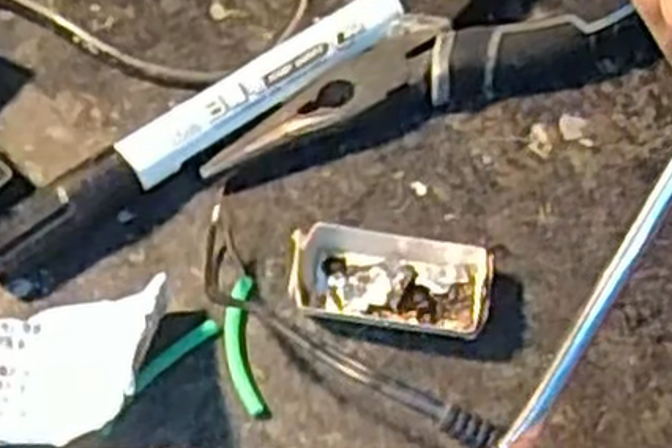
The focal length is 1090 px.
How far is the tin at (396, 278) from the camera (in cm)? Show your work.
Endpoints: (289, 266), (491, 296)
True span ~ 5.2 cm
Span in pixels = sqrt((491 - 289)**2 + (296 - 266)**2) = 204 px
Distance from the camera = focal length * true span / span in pixels = 1090 * 5.2 / 204 = 27.8 cm
